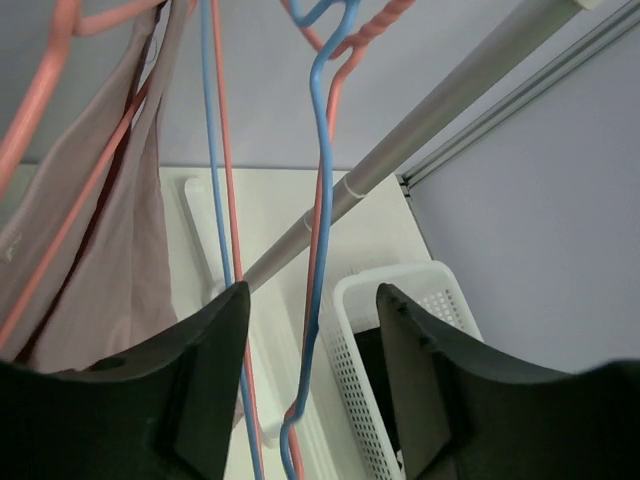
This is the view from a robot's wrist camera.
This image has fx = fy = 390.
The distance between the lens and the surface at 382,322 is 14.2 cm.
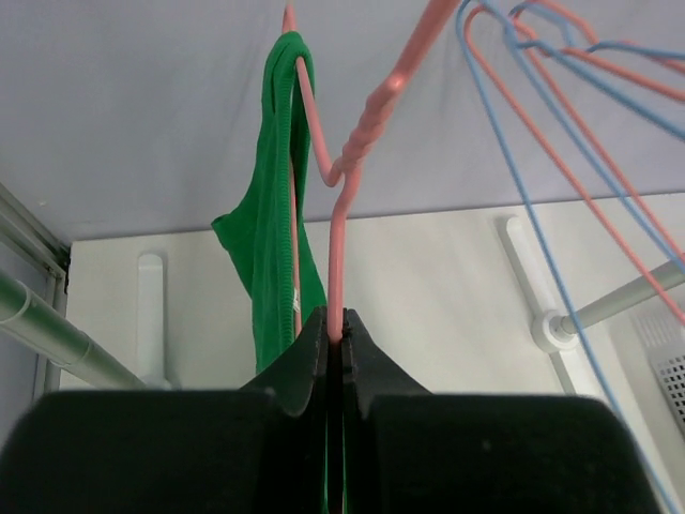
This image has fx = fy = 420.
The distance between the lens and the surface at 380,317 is 56.6 cm.
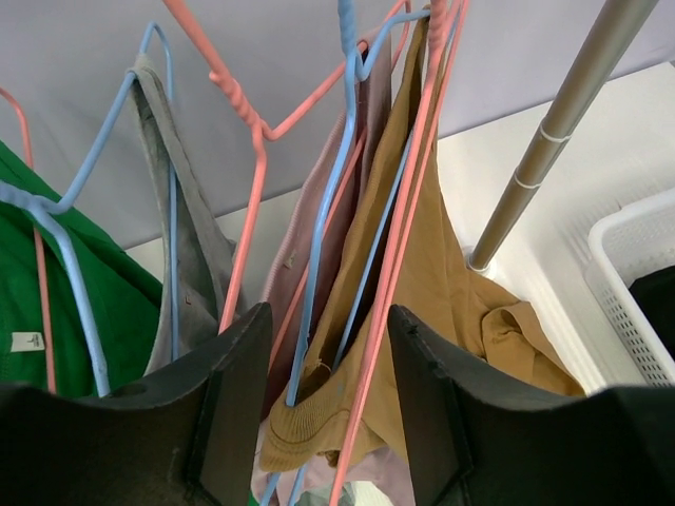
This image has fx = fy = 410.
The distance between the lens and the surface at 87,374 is 27.2 cm.
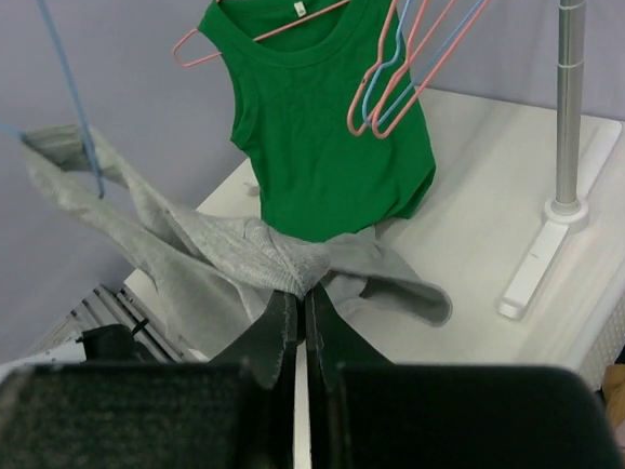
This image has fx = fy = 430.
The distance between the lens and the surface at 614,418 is 39.4 cm.
